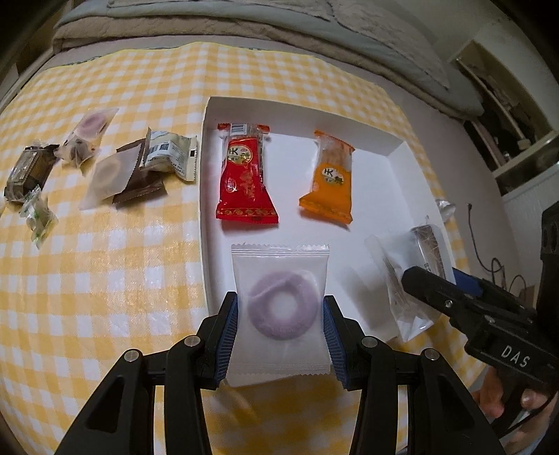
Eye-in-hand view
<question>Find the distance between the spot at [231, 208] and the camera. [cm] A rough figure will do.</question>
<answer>17</answer>
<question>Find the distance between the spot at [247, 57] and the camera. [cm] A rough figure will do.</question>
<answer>28</answer>
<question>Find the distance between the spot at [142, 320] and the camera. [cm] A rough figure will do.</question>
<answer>14</answer>
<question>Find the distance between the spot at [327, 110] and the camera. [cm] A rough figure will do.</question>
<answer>28</answer>
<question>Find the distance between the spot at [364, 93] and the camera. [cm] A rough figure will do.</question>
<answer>34</answer>
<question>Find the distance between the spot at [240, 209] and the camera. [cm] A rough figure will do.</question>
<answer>17</answer>
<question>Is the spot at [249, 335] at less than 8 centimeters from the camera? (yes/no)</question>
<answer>no</answer>
